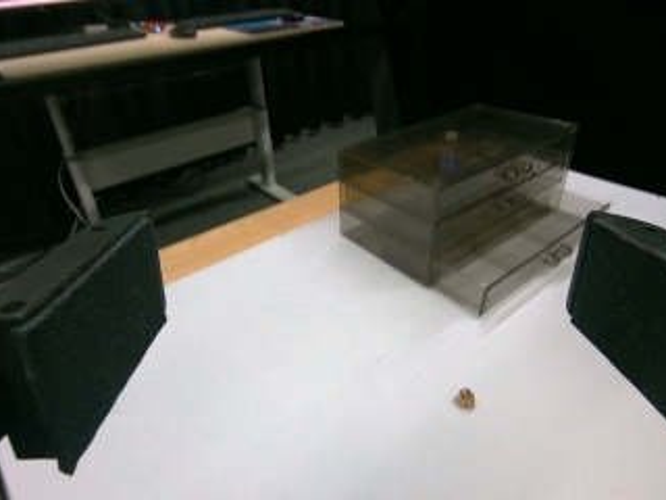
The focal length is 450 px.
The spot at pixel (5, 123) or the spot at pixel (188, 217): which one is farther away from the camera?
Of the spot at pixel (5, 123) and the spot at pixel (188, 217), the one farther from the camera is the spot at pixel (188, 217).

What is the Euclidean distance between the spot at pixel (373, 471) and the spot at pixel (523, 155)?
The spot at pixel (373, 471) and the spot at pixel (523, 155) are 322 mm apart.

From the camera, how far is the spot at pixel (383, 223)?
Measured from the camera, the spot at pixel (383, 223) is 448 mm away.

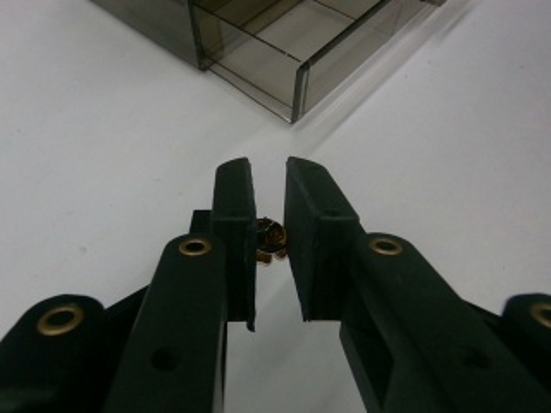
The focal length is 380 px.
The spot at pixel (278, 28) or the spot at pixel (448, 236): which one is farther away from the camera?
Of the spot at pixel (278, 28) and the spot at pixel (448, 236), the one farther from the camera is the spot at pixel (278, 28).

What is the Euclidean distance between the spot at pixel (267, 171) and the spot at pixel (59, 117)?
The spot at pixel (267, 171) and the spot at pixel (59, 117) are 109 mm apart.

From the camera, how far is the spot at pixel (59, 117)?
Measured from the camera, the spot at pixel (59, 117) is 176 mm away.

